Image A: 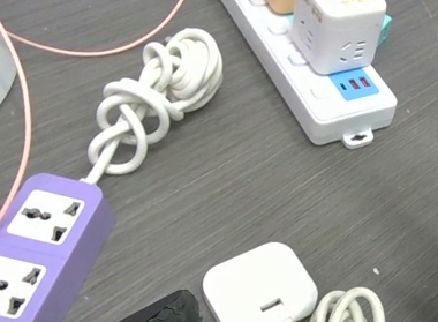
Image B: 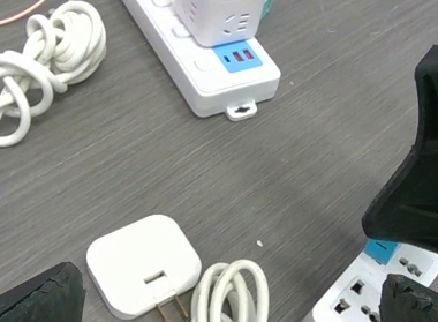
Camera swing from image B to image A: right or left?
Left.
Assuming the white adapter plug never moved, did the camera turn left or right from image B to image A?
Left.
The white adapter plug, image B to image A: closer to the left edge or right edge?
Right edge.
